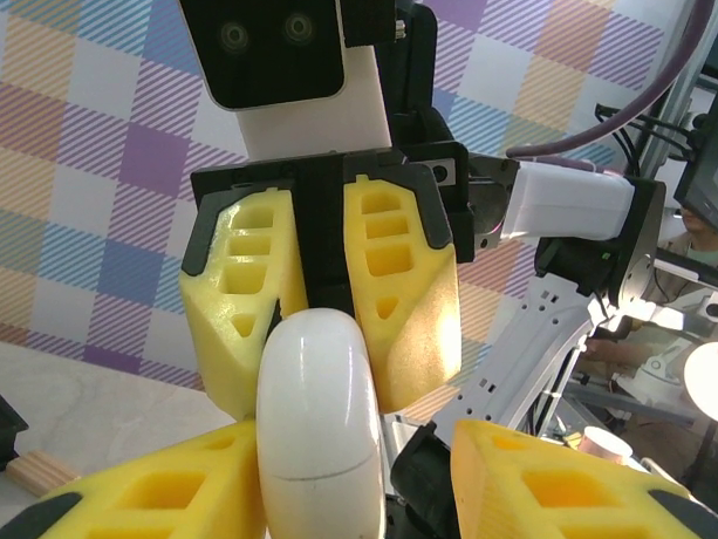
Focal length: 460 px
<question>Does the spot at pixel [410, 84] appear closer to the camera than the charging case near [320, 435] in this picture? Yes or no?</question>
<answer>no</answer>
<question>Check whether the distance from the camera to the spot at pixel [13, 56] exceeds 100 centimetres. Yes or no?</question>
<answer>no</answer>
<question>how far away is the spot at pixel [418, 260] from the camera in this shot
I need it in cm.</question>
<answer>approximately 10.3 centimetres</answer>
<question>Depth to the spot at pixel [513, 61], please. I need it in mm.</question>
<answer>approximately 687 millimetres</answer>
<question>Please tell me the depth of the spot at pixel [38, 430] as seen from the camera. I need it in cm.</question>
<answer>approximately 49.5 centimetres</answer>
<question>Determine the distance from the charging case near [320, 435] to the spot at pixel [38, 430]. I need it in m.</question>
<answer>approximately 0.570 metres</answer>
